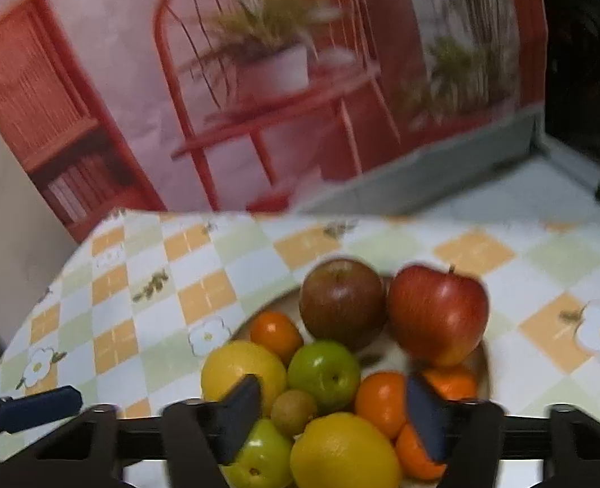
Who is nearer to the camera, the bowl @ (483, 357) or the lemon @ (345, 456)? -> lemon
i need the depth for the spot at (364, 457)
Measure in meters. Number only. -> 0.190
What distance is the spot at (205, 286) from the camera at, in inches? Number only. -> 16.2
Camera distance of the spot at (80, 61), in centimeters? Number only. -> 62.6
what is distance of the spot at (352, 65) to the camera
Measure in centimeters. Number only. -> 80.9
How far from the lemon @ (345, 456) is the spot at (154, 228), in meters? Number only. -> 0.425
